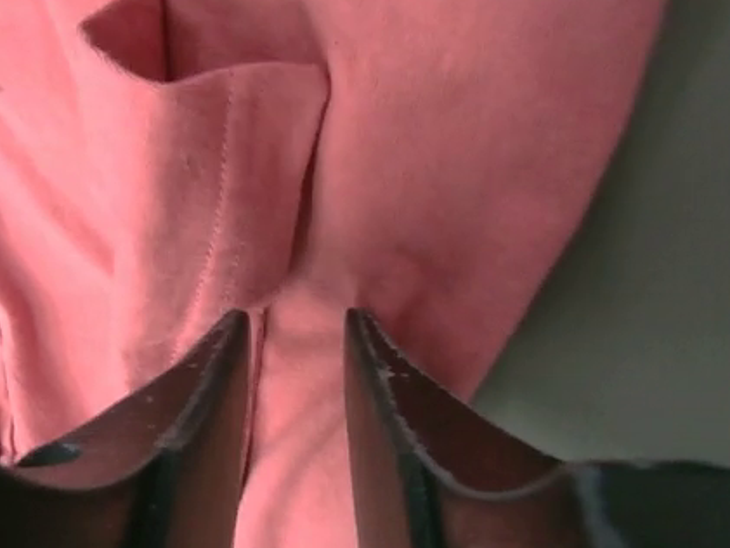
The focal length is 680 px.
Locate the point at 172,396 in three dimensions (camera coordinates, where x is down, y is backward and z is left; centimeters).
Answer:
(1.7, -9.5, 2.7)

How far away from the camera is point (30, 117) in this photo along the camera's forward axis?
0.19 meters

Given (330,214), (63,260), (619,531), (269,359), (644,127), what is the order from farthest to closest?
(63,260), (269,359), (330,214), (644,127), (619,531)

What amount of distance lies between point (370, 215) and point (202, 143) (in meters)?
0.04

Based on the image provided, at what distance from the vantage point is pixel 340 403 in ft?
0.53

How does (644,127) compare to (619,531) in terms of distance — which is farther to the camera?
(644,127)

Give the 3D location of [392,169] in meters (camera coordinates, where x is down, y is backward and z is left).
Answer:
(-0.021, -0.134, -0.005)

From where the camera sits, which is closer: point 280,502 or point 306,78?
point 306,78

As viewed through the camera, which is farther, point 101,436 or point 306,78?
point 306,78

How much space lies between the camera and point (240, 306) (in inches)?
5.87

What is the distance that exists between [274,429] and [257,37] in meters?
0.09

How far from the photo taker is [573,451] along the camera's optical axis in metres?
0.14

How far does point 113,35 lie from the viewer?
0.13 meters

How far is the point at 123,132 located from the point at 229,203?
0.03 metres

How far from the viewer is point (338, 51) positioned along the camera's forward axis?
13.0 centimetres

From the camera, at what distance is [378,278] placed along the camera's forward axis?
0.15 metres

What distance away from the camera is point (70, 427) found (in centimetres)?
21.9

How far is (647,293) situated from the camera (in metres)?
0.12

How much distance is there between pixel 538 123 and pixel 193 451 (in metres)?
0.08

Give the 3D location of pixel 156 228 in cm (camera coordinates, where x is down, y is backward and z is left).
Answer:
(-0.9, -13.7, 4.3)

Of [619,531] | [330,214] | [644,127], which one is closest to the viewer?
[619,531]

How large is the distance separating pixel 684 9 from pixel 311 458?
0.12 meters

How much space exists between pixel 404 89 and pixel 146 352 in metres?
0.08
